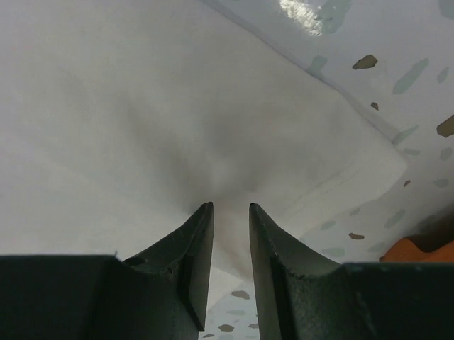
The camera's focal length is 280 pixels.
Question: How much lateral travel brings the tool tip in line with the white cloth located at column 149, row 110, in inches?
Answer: 1.5 in left

